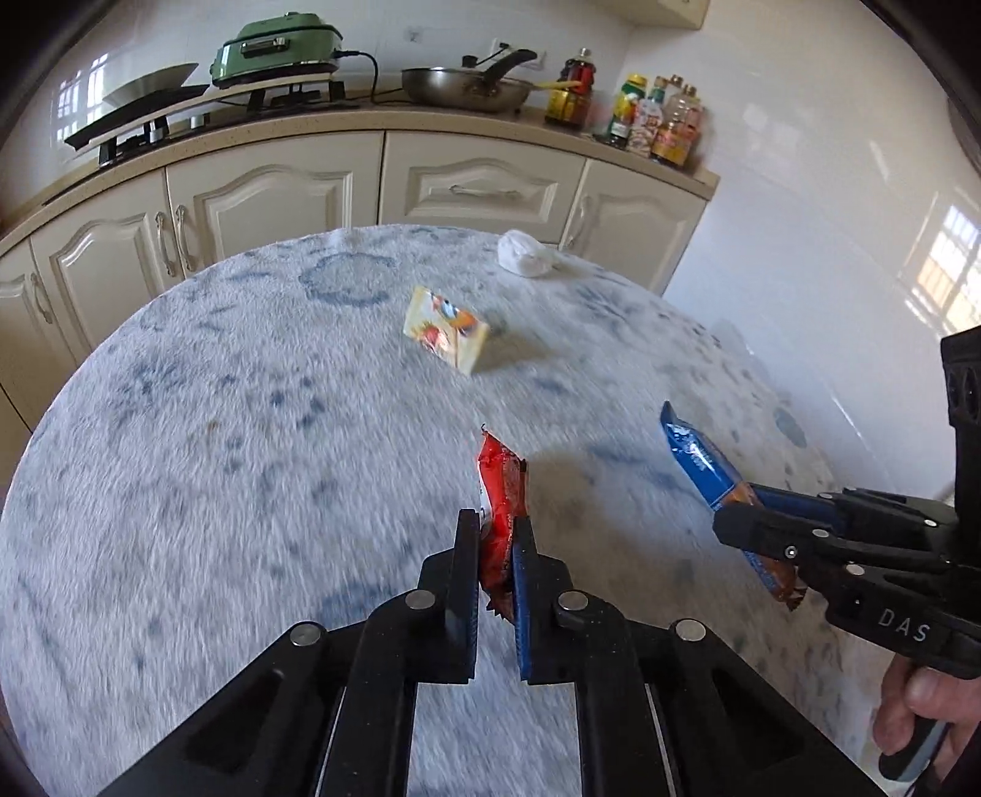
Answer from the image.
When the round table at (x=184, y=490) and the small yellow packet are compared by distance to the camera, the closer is the round table.
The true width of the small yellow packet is 0.02m.
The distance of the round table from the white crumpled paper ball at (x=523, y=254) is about 0.21m.
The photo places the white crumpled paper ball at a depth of 0.21m.
